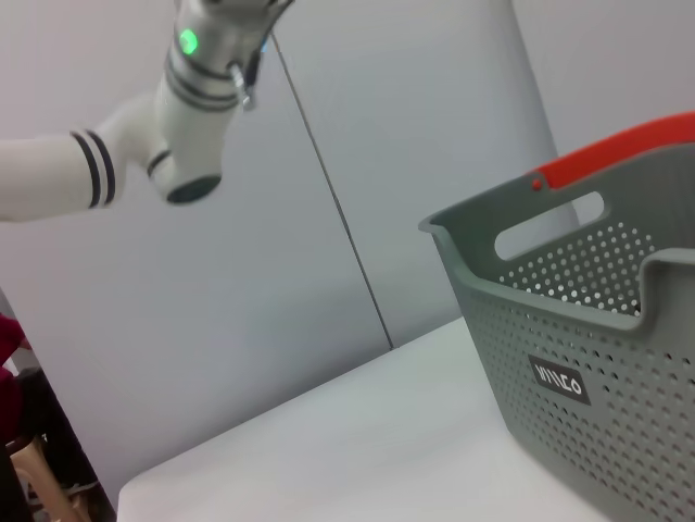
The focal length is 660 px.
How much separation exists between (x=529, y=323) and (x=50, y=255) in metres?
0.58

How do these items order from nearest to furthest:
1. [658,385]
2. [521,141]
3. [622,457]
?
[658,385], [622,457], [521,141]

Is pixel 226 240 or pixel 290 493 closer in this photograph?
pixel 290 493

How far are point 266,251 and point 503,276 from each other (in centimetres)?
34.4

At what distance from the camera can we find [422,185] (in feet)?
2.86

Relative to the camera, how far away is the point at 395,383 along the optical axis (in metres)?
0.75

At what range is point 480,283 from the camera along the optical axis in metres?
0.45

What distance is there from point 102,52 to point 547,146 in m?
0.58

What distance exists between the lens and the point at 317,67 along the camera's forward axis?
0.82 meters

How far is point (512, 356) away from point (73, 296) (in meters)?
0.54

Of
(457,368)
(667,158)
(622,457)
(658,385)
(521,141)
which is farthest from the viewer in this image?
(521,141)

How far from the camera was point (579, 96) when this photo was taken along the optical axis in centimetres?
79.7

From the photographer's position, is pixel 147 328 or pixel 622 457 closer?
pixel 622 457

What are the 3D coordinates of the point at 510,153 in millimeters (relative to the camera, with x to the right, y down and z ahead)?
(213, -148, 898)

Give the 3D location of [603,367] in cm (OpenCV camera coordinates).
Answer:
(13.0, 5.4, 34.5)

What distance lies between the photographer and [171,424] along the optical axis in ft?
2.68

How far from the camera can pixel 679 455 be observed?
319 mm

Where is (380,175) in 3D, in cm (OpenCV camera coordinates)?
(3.4, -11.4, 85.6)

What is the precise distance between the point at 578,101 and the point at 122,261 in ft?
1.90

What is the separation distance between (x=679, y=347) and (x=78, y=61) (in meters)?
0.69

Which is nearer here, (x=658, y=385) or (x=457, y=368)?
(x=658, y=385)

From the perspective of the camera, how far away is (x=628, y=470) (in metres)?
0.37

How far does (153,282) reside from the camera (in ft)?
2.61
